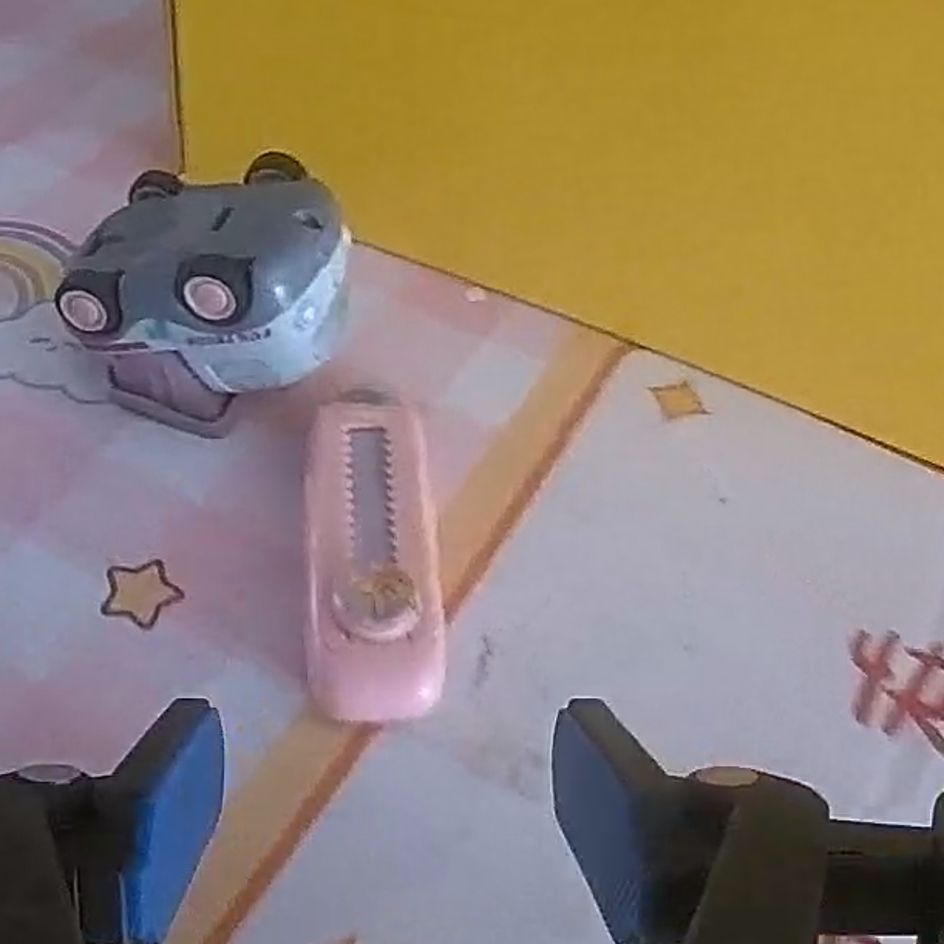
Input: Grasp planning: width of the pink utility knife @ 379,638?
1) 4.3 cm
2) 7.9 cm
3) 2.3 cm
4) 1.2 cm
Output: 3)
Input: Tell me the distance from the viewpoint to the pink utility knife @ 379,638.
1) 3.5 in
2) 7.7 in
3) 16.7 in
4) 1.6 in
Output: 2)
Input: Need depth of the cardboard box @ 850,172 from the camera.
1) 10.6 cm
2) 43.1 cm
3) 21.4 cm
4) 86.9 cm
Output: 3)
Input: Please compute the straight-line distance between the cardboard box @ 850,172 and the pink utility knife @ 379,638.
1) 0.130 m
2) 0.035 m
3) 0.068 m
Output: 1)
